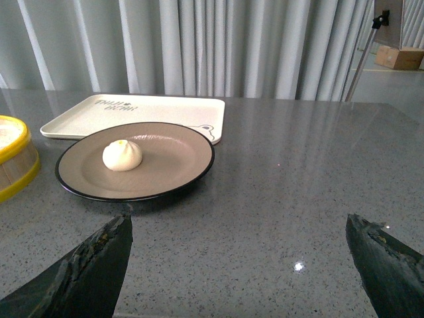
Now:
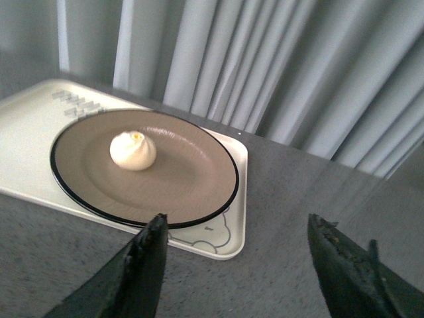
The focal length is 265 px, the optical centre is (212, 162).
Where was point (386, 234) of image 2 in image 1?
[334, 127]
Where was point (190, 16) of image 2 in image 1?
[165, 30]
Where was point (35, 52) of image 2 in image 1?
[76, 86]
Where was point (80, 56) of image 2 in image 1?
[105, 78]
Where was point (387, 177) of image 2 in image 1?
[342, 99]
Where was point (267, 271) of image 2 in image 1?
[240, 150]
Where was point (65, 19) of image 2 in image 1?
[92, 57]
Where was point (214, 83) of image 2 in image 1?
[193, 68]
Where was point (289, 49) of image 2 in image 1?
[232, 29]
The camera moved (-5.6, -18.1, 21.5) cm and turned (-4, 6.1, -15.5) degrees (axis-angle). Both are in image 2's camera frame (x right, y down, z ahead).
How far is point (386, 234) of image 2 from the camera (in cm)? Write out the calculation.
Match in image 1: (334, 127)
Lens distortion: small
Without the rotation = (334, 127) rotated by (4, -6.1, 15.5) degrees = (309, 139)
Parallax in y = 139 - 234 = -95 px
Pixels from centre = 139 - 162 = -23 px
Depth = (focal length * move down - pixels from centre * move ahead) / parallax = (265 * (-18.1) - (-23) * 21.5) / (-95) = (-4796.5 - (-494.5)) / (-95) = -4302 / (-95) = 45.3 cm
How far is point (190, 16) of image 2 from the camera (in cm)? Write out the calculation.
Match in image 1: (165, 30)
Lens distortion: small
Without the rotation = (165, 30) rotated by (4, -6.1, 15.5) degrees = (175, -9)
Parallax in y = -9 - 16 = -25 px
Pixels from centre = -9 - 162 = -171 px
Depth = (focal length * move down - pixels from centre * move ahead) / parallax = (265 * (-18.1) - (-171) * 21.5) / (-25) = (-4796.5 - (-3676.5)) / (-25) = -1120 / (-25) = 44.8 cm
